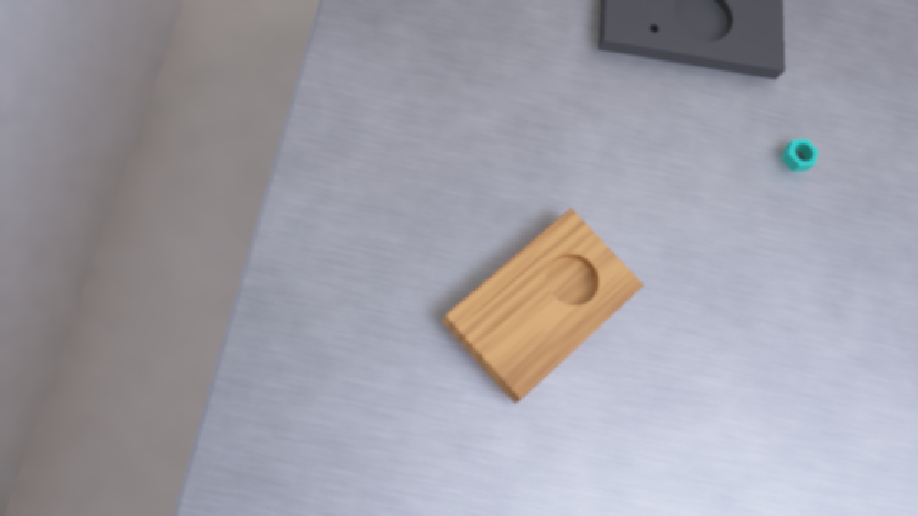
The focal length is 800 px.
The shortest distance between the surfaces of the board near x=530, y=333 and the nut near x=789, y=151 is 10 cm.
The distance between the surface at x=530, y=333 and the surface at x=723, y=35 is 18 cm.
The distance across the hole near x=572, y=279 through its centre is 2 cm.
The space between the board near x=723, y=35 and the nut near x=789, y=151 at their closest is 3 cm.
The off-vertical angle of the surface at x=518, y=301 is 90°.
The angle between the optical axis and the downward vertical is 19°.
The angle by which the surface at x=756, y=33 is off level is 0°.
